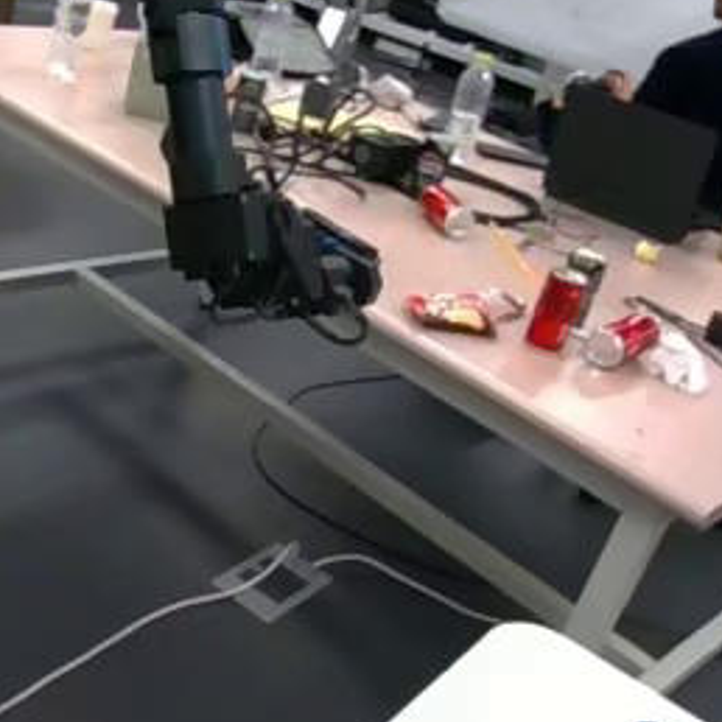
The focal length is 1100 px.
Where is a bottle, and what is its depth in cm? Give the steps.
Pixel: (471, 104)
Opposite edges: (453, 154), (487, 53)
Size in the image = √((487 − 453)² + (154 − 53)²) = 107 px
True size ≈ 20.9 cm
Distance from the camera = focal length × true size ÷ size in the image = 1100 × 20.9 ÷ 107 = 214.9 cm
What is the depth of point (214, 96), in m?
0.53
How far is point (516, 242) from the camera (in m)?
1.80
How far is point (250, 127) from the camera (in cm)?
203.6
